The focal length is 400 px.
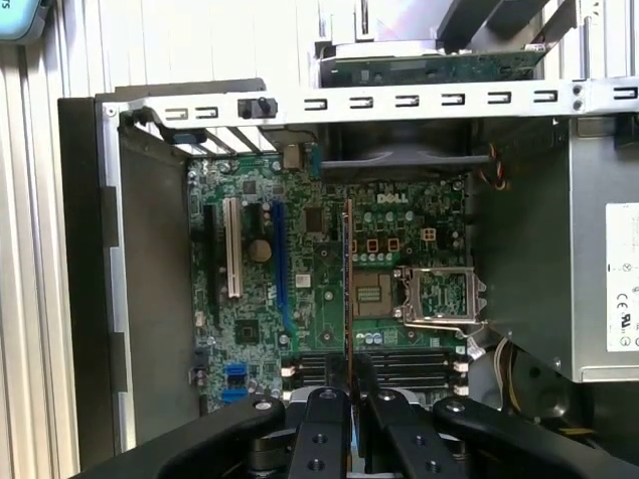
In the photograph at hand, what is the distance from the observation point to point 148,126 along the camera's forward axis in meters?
0.27

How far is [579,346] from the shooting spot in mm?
208

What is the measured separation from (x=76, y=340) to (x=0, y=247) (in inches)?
9.81

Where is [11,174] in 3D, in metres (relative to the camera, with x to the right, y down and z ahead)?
(-0.291, -0.061, 0.373)

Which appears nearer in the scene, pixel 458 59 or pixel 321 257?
pixel 458 59

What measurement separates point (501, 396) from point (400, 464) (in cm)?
32.5

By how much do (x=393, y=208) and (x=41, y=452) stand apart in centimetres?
40.3

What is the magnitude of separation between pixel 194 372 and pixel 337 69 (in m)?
0.28

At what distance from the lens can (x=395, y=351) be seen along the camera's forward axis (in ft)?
1.15

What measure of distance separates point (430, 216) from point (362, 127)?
16.2cm

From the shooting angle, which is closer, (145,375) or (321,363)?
(145,375)

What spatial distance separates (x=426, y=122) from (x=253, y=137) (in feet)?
0.45

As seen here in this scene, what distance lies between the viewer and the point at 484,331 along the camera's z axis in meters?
0.36

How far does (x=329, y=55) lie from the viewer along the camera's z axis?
28.8cm

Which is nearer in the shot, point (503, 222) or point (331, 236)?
point (503, 222)

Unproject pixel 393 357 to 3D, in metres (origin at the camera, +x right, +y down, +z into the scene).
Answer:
(0.066, 0.104, 0.349)

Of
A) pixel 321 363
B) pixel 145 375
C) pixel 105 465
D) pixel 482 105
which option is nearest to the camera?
pixel 105 465

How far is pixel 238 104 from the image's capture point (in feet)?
0.64

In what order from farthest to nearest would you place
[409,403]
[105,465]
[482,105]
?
[482,105], [409,403], [105,465]

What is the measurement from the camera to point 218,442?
0.301 ft

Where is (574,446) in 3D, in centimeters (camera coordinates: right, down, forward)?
(5.6, 4.6, 8.6)

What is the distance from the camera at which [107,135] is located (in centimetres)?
20.3

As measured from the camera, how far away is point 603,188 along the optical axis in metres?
0.20
